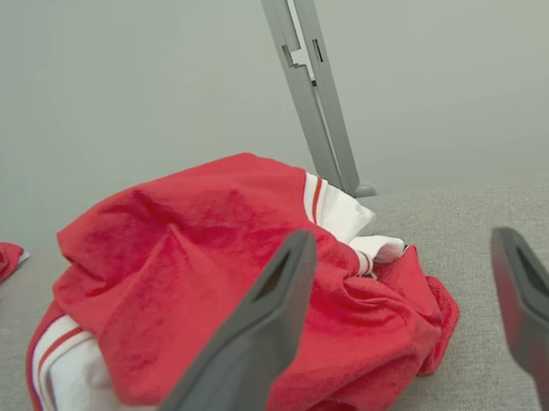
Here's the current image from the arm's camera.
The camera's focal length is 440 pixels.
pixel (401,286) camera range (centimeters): 24.2
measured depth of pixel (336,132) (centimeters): 76.4
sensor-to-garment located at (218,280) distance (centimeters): 22.7
